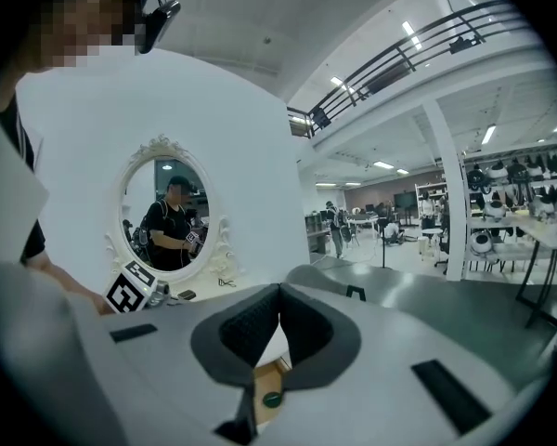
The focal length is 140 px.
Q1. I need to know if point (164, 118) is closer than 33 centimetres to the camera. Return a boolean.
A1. False

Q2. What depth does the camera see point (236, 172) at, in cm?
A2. 71.5 centimetres

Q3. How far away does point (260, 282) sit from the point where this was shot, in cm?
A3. 77.3 centimetres

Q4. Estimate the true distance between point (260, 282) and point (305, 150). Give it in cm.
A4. 327.4 centimetres

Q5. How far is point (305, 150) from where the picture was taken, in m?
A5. 3.156 metres

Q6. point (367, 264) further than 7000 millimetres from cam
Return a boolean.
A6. False

